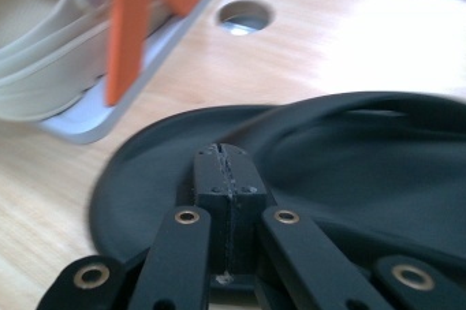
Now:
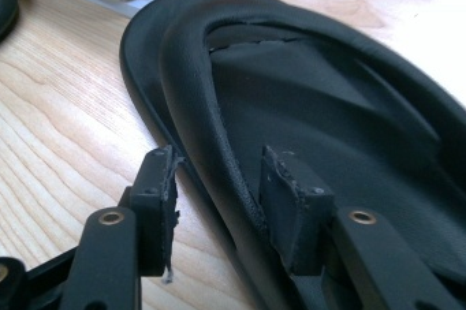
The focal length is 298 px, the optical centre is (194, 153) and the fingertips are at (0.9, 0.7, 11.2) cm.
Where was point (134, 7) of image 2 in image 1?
[51, 126]
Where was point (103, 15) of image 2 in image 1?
[19, 131]
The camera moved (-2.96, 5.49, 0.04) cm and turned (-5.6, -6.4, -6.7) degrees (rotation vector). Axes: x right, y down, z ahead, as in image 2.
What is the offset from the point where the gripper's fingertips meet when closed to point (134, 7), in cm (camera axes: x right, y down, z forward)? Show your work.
In image 1: (51, 126)
Lens distortion: small
Corrected for the turn = (51, 126) rotated by (5.6, 6.4, 6.7) degrees = (94, 84)
Disparity in y = 84 − 7 = 77 px
Pixels from centre = 84 − 153 = -69 px
Depth = (focal length × move down − pixels from centre × move ahead) ÷ disparity = (298 × 5.49 − (-69) × 0.04) ÷ 77 = (1636.02 − (-2.76)) ÷ 77 = 1638.78 ÷ 77 = 21.3 cm
Right of the camera ≈ -4.3 cm
Down from the camera ≈ -10.6 cm
From the fingertips = (right, down, depth) − fingertips = (-4.3, -10.6, 21.3) − (0.9, 0.7, 11.2) = (-5.2, -11.3, 10.1) cm
Would closing now pinch that exact spot? no
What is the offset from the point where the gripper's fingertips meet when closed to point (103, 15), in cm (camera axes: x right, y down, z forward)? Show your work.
In image 1: (19, 131)
Lens distortion: small
Corrected for the turn = (19, 131) rotated by (5.6, 6.4, 6.7) degrees = (64, 86)
Disparity in y = 86 − 15 = 71 px
Pixels from centre = 86 − 153 = -67 px
Depth = (focal length × move down − pixels from centre × move ahead) ÷ disparity = (298 × 5.49 − (-67) × 0.04) ÷ 71 = (1636.02 − (-2.68)) ÷ 71 = 1638.7 ÷ 71 = 23.1 cm
Right of the camera ≈ -7.2 cm
Down from the camera ≈ -10.8 cm
From the fingertips = (right, down, depth) − fingertips = (-7.2, -10.8, 23.1) − (0.9, 0.7, 11.2) = (-8.1, -11.5, 11.9) cm
Would closing now pinch that exact spot? no
